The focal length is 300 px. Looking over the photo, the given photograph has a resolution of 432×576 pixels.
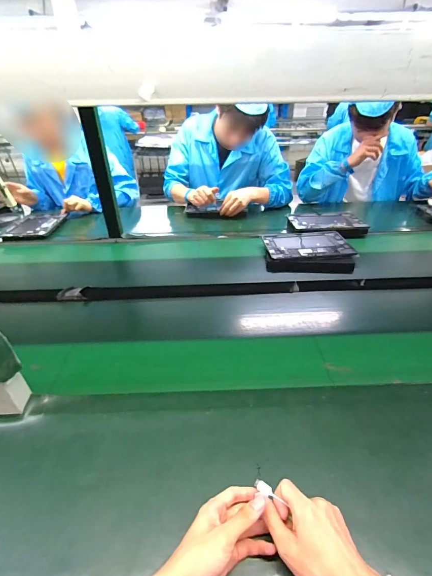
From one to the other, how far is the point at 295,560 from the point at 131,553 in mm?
186

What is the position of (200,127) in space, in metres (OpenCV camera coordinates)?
(-0.065, -0.655, 1.275)

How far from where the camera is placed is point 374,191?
1355mm

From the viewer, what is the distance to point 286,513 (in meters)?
0.326

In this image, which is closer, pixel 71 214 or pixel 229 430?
pixel 229 430

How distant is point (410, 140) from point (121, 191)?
120.8 cm

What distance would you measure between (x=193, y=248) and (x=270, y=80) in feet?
2.632

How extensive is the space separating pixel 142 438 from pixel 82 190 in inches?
48.96

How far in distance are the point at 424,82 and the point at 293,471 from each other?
45.7 cm

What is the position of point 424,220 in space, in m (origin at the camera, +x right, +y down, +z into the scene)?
(0.752, -0.240, 1.093)

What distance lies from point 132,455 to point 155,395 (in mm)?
98

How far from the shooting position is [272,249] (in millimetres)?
917

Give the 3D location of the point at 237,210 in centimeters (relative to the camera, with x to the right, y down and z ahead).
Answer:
(8.2, -29.2, 115.9)

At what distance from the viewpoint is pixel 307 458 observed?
16.07 inches

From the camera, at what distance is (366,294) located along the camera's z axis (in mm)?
765

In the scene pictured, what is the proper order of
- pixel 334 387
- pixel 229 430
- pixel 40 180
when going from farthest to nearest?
pixel 40 180 > pixel 334 387 > pixel 229 430

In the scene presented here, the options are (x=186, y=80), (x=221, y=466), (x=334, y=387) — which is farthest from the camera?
(x=334, y=387)

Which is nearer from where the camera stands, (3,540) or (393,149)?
(3,540)

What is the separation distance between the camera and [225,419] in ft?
1.523

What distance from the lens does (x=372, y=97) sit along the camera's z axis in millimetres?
287

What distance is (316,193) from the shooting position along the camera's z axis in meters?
1.291

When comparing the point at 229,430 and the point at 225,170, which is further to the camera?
the point at 225,170

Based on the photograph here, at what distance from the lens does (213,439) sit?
1.439 feet
